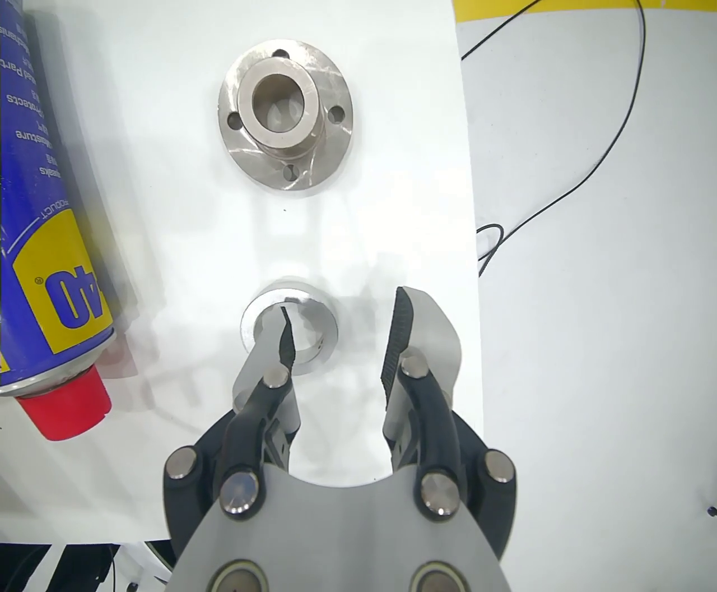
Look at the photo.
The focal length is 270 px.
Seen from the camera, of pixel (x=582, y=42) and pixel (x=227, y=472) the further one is pixel (x=582, y=42).
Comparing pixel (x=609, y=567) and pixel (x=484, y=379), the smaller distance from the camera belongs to pixel (x=484, y=379).
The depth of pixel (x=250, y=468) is 3 inches.
